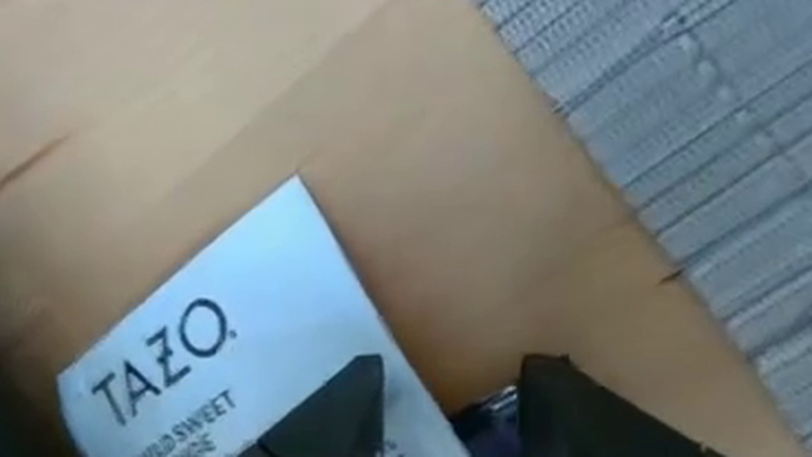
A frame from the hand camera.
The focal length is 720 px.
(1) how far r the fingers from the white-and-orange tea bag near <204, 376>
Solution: 4.1 cm.
